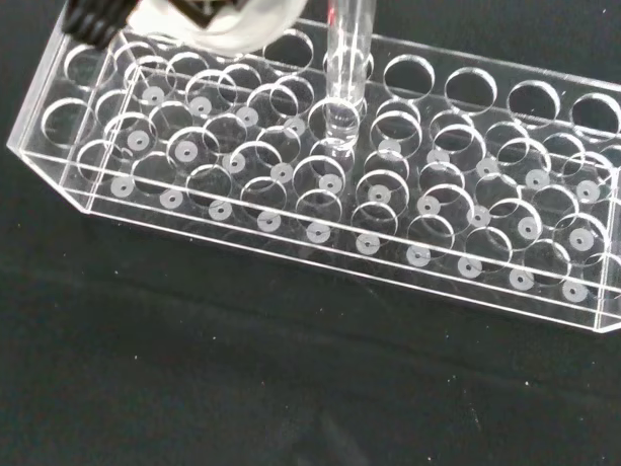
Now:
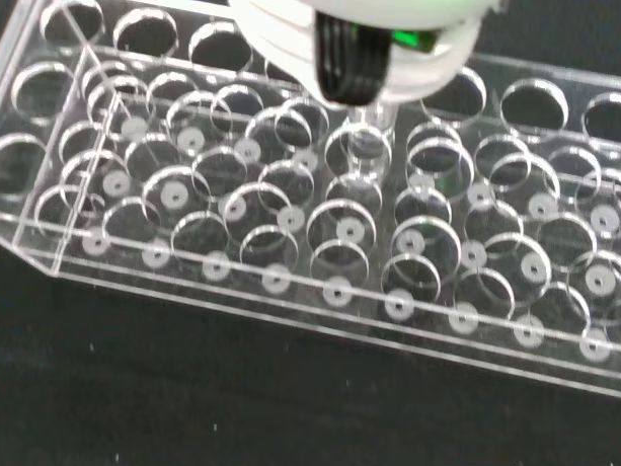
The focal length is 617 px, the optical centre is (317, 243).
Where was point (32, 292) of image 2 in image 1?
[69, 226]
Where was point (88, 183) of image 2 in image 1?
[115, 139]
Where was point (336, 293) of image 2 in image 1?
[317, 233]
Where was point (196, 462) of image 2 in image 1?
[199, 362]
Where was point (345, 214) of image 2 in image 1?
[327, 171]
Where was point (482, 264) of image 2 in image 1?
[435, 213]
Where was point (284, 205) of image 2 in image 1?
[276, 161]
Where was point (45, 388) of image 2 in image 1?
[79, 302]
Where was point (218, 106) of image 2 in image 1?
[224, 80]
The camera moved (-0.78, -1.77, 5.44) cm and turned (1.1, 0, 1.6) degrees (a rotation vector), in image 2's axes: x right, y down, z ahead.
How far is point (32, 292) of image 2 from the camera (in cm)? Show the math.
In image 1: (69, 226)
Lens distortion: small
Without the rotation = (69, 226) rotated by (-1.1, 0, -1.6) degrees = (69, 245)
Parallax in y = 245 - 292 = -47 px
Pixels from centre = 245 - 243 = 2 px
Depth = (focal length * move down - pixels from centre * move ahead) / parallax = (617 * (-1.77) - 2 * 5.44) / (-47) = (-1092.09 - 10.88) / (-47) = -1102.97 / (-47) = 23.5 cm
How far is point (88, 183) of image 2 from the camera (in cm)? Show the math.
In image 1: (115, 139)
Lens distortion: small
Without the rotation = (115, 139) rotated by (-1.1, 0, -1.6) degrees = (113, 157)
Parallax in y = 157 - 183 = -26 px
Pixels from centre = 157 - 243 = -86 px
Depth = (focal length * move down - pixels from centre * move ahead) / parallax = (617 * (-1.77) - (-86) * 5.44) / (-26) = (-1092.09 - (-467.84)) / (-26) = -624.25 / (-26) = 24.0 cm
